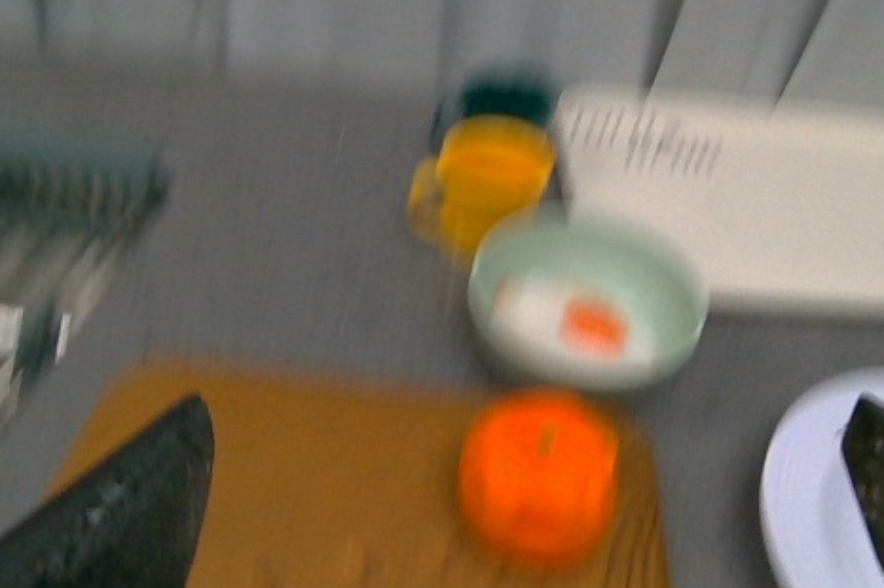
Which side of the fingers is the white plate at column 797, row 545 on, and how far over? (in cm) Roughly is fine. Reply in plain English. The lateral move that lines the hand up with the white plate at column 797, row 545 is 15 centimeters right.
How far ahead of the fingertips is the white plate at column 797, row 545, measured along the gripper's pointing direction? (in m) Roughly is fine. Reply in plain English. For the fingertips to be even with the white plate at column 797, row 545, the arm must advance 0.17 meters.
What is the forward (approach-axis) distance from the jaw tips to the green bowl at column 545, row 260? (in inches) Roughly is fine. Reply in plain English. Moving straight along its axis, the tool tip reaches the level of the green bowl at column 545, row 260 after 14 inches.
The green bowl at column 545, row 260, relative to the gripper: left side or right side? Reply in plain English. From the hand's current position, the green bowl at column 545, row 260 is to the right.
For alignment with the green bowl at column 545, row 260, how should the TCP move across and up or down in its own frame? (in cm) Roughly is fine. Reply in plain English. The alignment correction needed for the green bowl at column 545, row 260 in the end effector's frame is 5 centimeters right and 17 centimeters down.
